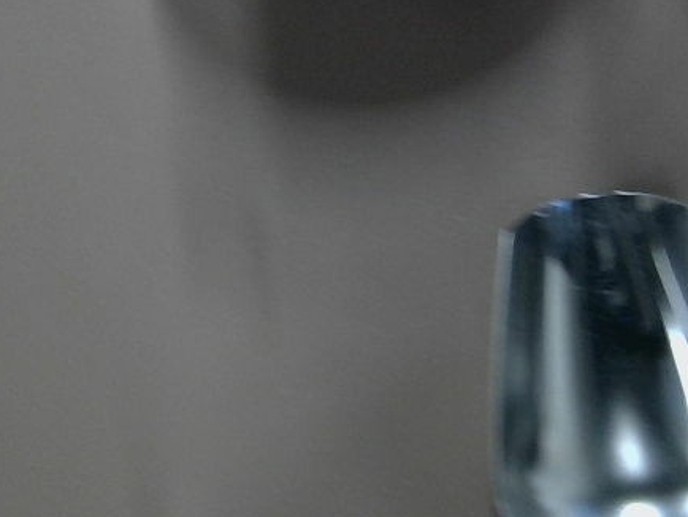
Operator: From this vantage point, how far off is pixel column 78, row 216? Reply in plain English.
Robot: Along the camera's viewing axis, pixel column 78, row 216 is 0.315 m out.
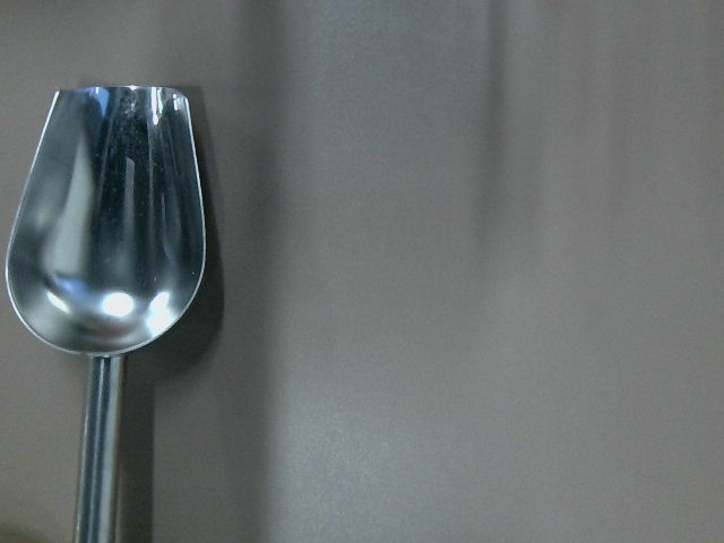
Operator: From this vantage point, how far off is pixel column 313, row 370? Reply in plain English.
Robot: Along the camera's viewing axis, pixel column 313, row 370 is 0.302 m out.
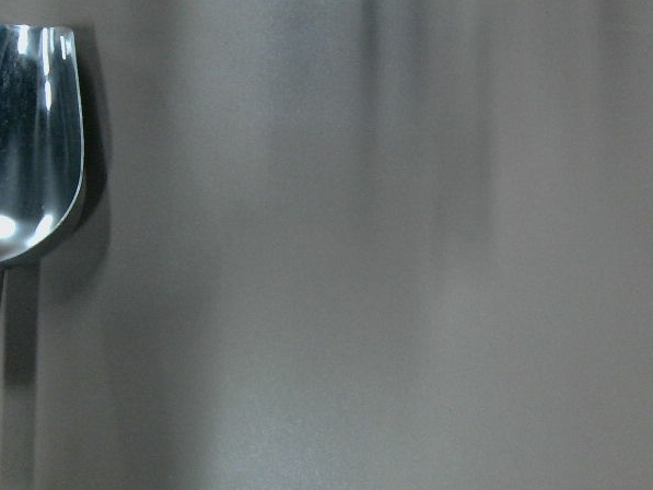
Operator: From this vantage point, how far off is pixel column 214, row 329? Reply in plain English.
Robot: Along the camera's viewing axis, pixel column 214, row 329 is 0.304 m out.
